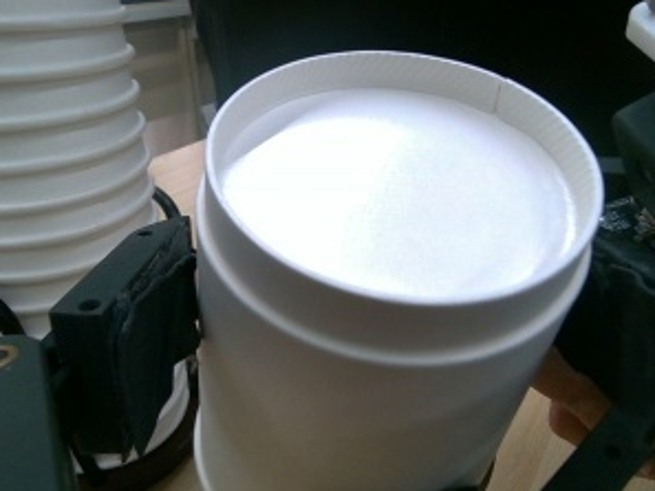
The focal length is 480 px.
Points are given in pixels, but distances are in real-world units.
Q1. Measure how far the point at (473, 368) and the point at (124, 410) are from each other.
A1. Around 2.0 in, point to point.

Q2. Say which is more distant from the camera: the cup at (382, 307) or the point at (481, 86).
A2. That's the point at (481, 86).

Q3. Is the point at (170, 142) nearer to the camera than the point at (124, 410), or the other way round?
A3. The point at (124, 410) is closer to the camera.

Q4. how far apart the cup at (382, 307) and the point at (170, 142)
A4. They're about 87.2 in apart.

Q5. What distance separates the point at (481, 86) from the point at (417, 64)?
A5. My estimate is 0.5 in.

